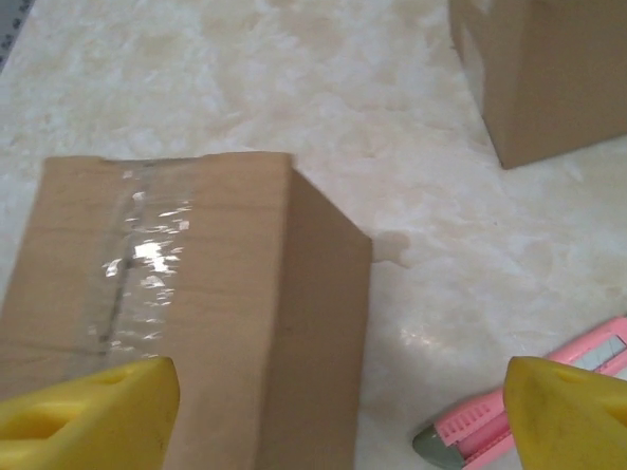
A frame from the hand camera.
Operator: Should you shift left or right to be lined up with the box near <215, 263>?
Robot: From what I can see, left.
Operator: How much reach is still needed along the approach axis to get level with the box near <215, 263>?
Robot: About 2.8 inches, forward only.
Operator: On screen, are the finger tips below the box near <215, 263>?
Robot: Yes.
